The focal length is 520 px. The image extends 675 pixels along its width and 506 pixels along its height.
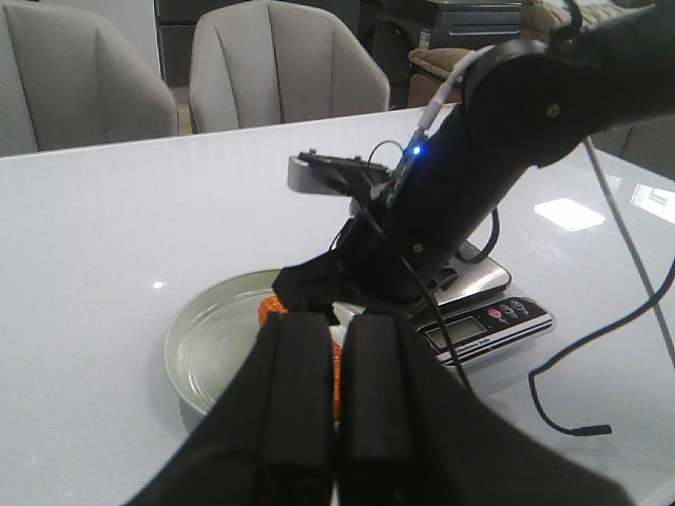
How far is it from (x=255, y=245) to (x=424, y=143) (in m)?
0.35

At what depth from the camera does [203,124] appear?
109.3cm

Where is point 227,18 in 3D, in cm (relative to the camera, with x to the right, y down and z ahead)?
(-24.7, -47.0, 115.8)

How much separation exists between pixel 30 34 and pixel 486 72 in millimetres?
1018

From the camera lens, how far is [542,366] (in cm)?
47.3

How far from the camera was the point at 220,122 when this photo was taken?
114.2 cm

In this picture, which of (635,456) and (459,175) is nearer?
(459,175)

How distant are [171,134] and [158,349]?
27.01 inches

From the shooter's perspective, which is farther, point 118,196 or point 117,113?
point 117,113

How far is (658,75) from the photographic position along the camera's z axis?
0.25m

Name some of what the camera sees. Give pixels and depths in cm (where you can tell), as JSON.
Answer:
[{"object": "corn", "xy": [272, 308]}, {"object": "scale", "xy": [485, 310], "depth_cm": 49.4}, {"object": "plate", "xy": [216, 338], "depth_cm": 45.8}]

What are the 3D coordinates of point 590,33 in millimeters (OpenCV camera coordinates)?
(128, -100, 265)

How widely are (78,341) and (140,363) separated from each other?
66mm

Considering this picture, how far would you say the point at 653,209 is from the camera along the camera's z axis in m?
0.76

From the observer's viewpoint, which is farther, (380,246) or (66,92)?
(66,92)

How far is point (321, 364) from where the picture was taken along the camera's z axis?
92 millimetres

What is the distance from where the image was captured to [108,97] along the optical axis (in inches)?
40.59

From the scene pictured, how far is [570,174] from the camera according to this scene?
85.4 cm
